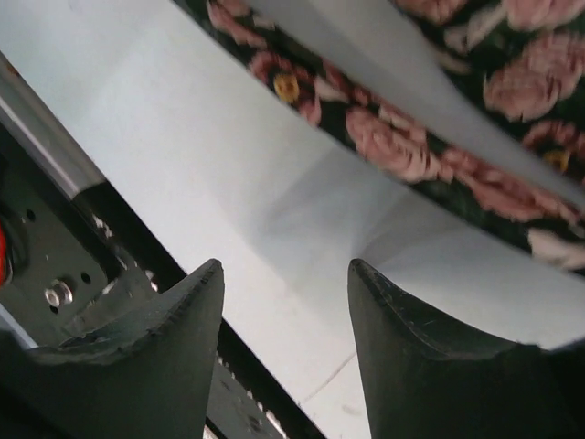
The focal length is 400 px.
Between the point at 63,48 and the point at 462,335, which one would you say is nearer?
the point at 462,335

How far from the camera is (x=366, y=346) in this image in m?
0.117

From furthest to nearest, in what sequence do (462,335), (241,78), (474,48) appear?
(241,78)
(474,48)
(462,335)

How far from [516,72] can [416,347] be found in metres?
0.081

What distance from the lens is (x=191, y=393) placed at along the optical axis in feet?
0.331

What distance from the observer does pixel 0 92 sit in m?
0.176

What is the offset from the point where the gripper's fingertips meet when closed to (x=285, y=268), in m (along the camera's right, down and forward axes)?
(0.000, 0.002, 0.014)

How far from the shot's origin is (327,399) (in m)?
0.185

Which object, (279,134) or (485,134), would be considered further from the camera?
(279,134)

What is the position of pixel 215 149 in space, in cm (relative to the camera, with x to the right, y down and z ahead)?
(-3.0, -2.7, 15.2)

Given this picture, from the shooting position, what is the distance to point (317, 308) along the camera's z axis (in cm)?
16.5

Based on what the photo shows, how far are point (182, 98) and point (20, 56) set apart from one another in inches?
3.19

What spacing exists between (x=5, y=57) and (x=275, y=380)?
0.195 m

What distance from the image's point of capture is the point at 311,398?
18.8 cm

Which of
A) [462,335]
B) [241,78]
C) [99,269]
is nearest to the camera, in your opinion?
[462,335]

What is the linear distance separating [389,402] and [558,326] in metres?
0.083

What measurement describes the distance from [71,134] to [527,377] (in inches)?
7.62

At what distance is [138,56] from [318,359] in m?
0.146

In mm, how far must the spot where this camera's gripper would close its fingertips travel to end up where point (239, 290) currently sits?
36

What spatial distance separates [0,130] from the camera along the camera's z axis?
17.9cm

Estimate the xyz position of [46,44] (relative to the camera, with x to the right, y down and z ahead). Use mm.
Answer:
(-102, -72, 159)

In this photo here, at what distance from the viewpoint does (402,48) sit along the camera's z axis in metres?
0.117

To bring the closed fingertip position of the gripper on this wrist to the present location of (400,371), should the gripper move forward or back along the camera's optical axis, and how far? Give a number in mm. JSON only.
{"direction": "back", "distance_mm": 68}

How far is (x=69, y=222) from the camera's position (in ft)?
0.605

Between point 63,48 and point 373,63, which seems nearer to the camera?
point 373,63

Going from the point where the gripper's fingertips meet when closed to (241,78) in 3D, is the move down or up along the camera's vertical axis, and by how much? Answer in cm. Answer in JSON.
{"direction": "up", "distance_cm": 6.8}

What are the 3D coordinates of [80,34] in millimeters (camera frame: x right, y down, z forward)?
(-83, -73, 152)
